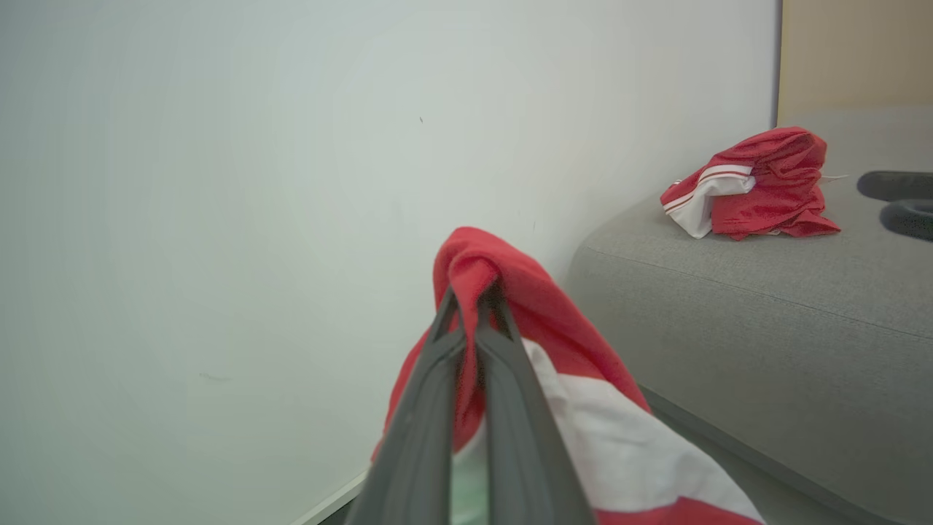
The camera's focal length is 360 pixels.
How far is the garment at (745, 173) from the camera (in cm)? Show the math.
Actual size ≈ 12.0 cm
Opposite edges: (741, 141), (753, 233)
Size in the image = √((753 - 741)² + (233 - 141)²) = 93 px
Distance = focal length × actual size / size in the image = 360 × 12.0 / 93 = 46.5 cm
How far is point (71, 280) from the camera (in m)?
0.355
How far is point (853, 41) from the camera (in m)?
0.797
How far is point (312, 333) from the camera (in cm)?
51.4
